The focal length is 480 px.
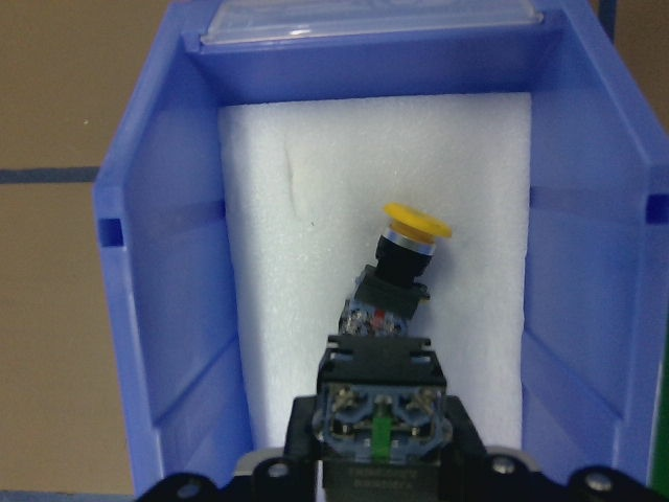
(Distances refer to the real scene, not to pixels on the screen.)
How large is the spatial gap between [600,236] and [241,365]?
0.669 ft

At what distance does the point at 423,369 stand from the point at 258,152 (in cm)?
18.0

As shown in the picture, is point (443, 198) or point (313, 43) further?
point (443, 198)

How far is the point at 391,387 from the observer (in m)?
0.125

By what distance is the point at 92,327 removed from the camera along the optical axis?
328mm

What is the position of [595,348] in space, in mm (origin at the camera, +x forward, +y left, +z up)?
(198, -105, -39)

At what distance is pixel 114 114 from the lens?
0.304m

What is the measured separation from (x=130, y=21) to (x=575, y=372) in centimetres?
31.2

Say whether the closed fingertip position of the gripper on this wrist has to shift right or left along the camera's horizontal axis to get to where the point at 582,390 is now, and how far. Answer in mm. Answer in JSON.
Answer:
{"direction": "right", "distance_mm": 92}

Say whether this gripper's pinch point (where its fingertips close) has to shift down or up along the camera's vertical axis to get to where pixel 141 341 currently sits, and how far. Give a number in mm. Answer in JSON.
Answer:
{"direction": "up", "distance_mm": 24}

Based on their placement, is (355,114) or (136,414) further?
(355,114)

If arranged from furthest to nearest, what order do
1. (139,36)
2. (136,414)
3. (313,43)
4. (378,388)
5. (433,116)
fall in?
(139,36) → (433,116) → (313,43) → (136,414) → (378,388)

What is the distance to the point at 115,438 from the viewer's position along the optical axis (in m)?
0.341

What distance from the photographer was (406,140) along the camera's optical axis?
268 millimetres

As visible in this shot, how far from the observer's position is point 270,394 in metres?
0.292

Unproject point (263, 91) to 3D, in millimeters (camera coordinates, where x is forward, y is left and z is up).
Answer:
(261, 40, 87)

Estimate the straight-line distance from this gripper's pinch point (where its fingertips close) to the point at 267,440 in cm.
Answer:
15.9

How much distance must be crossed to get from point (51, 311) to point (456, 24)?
12.02 inches

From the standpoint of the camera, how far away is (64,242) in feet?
1.046

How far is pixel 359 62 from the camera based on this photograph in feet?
0.786

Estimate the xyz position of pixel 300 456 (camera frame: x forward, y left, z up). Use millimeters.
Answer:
(117, 9, -49)

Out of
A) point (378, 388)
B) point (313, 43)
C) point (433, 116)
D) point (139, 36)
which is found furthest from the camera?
point (139, 36)

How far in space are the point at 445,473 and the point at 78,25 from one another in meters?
0.321

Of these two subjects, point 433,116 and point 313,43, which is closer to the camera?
point 313,43

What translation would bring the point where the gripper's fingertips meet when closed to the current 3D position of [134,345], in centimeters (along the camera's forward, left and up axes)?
(2.1, 8.8, 2.3)

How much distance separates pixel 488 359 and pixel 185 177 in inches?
7.65

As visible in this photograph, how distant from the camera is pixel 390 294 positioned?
25.0 centimetres
